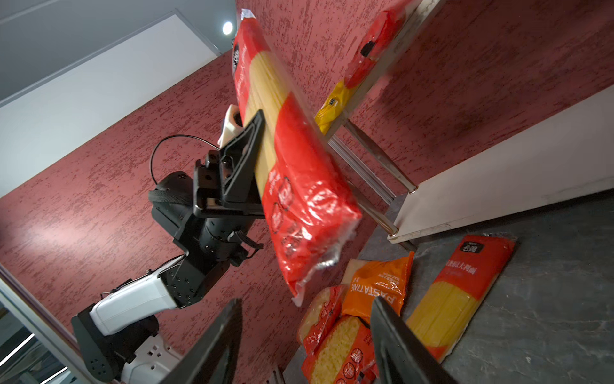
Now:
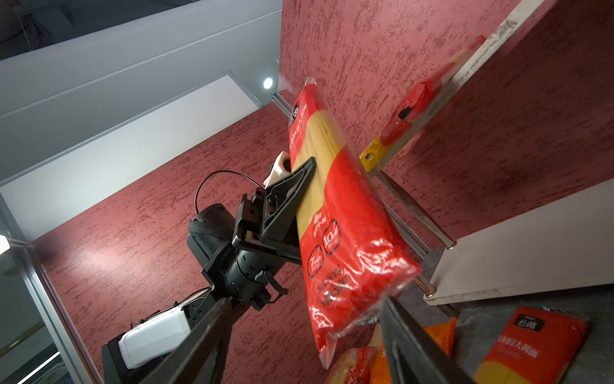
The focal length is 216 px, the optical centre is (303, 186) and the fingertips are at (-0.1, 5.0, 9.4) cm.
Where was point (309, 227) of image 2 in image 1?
[266, 185]
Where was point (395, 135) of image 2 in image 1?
[359, 76]
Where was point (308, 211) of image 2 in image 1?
[264, 169]
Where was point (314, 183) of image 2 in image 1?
[266, 138]
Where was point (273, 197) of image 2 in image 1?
[228, 159]
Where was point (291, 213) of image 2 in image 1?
[249, 172]
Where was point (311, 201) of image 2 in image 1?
[266, 158]
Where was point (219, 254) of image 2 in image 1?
[187, 222]
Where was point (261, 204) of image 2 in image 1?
[216, 168]
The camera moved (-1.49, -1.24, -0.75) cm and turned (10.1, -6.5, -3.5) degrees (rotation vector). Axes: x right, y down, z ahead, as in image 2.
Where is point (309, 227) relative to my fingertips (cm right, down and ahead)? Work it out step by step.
Match in image 1: (266, 185)
Lens distortion: small
Corrected for the turn = (266, 185) rotated by (-10.1, 6.5, 3.5) degrees = (290, 222)
Shift in x = 290 − 309 = -19 px
Pixels from centre = 290 − 303 = -13 px
Depth = (focal length × move right − pixels from centre × move ahead) / shift = (216 × (-1.49) − (-13) × (-0.75)) / (-19) = (-321.84 − 9.75) / (-19) = -331.59 / (-19) = 17.5 cm
Right of the camera ≈ 0.5 cm
Down from the camera ≈ 3.1 cm
Offset = (right, down, depth) − fingertips = (0.5, 3.1, 17.5) − (-0.1, 5.0, 9.4) = (0.6, -1.9, 8.1) cm
Would closing now pinch that exact spot? no
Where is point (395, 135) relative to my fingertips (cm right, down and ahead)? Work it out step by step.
Match in image 1: (359, 76)
Lens distortion: small, but non-square pixels can throw off triangulation
Depth ≈ 29.2 cm
Right of the camera ≈ 12.5 cm
Down from the camera ≈ -6.4 cm
Offset = (right, down, depth) − fingertips = (12.5, -6.4, 29.2) − (-0.1, 5.0, 9.4) = (12.6, -11.4, 19.8) cm
Would closing now pinch that exact spot? no
